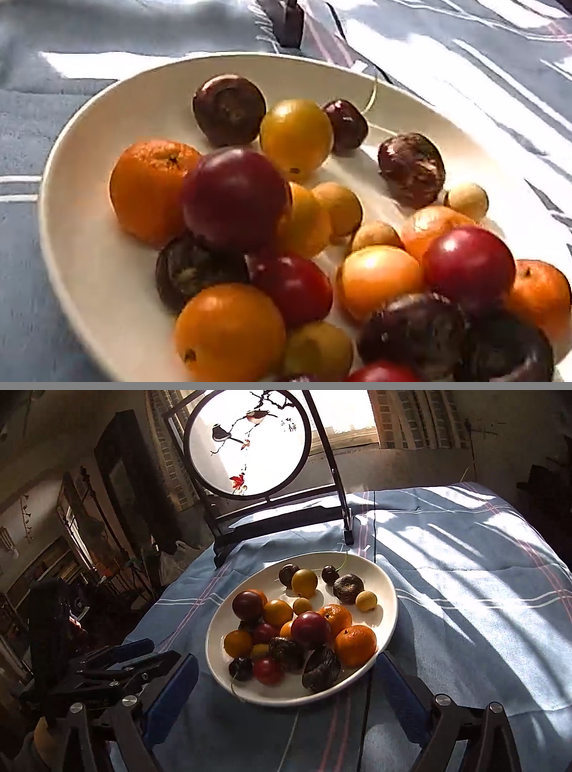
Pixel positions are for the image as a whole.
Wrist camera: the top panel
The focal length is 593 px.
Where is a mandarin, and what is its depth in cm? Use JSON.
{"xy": [152, 189], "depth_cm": 23.8}
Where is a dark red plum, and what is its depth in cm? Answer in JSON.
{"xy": [235, 197], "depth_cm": 21.2}
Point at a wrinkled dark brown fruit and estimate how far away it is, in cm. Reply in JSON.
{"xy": [409, 168], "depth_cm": 29.7}
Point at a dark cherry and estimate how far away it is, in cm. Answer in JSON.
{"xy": [345, 125], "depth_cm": 31.7}
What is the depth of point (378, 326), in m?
0.210
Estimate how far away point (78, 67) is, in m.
0.360
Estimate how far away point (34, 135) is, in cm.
30.6
